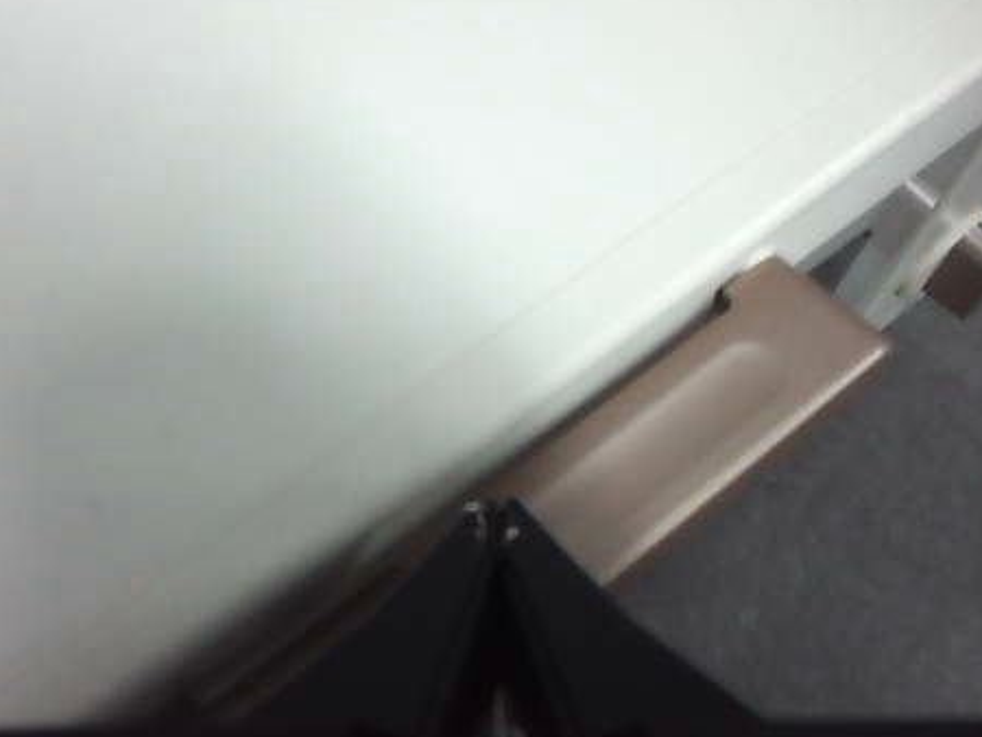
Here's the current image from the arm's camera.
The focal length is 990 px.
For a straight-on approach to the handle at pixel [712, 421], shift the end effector 35mm to the right and 0mm up.
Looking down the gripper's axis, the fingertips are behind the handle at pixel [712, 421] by 43mm.
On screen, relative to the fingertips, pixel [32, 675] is lower.
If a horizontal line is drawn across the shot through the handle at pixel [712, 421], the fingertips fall below it.
